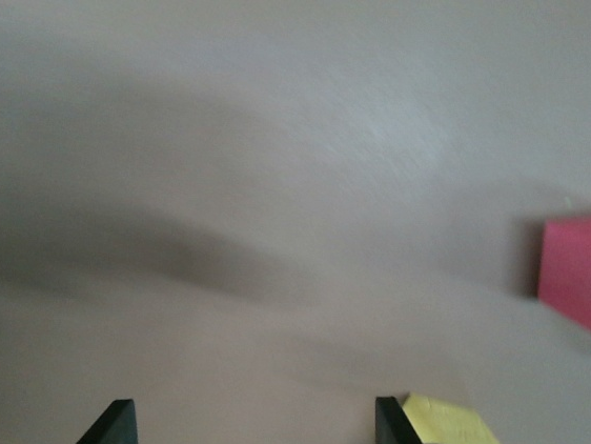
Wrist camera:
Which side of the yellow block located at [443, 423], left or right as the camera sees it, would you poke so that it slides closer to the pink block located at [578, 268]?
left
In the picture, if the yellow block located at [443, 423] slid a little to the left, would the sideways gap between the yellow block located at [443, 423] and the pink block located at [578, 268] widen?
yes
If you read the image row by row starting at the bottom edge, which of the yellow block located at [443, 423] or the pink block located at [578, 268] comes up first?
the yellow block
